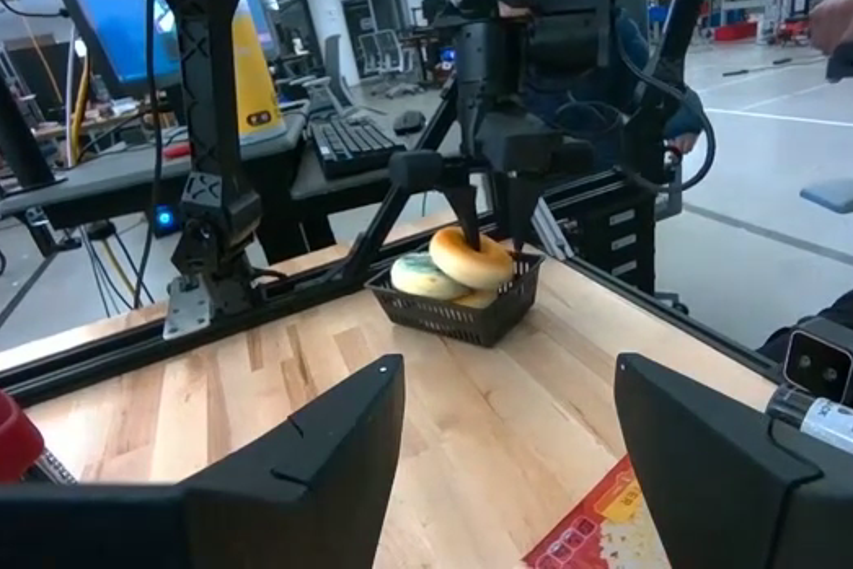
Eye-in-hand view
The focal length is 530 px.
Is nudging the pale iced doughnut to the right in the camera frame the way to close the gap between it and the gripper? -> yes
Hand placement for shoving the pale iced doughnut away from the gripper: left or right side of it, from the camera's view? -> right
